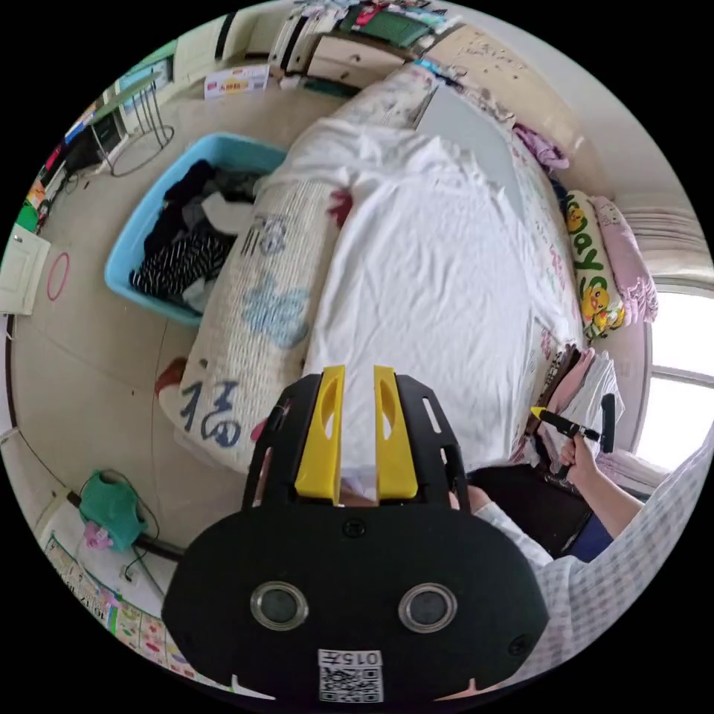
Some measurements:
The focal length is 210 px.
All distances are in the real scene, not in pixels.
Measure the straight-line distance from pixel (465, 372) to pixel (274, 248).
340 mm
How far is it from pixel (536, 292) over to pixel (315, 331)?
650 mm
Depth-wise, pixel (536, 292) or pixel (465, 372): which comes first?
pixel (465, 372)
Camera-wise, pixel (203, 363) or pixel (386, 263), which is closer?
pixel (203, 363)
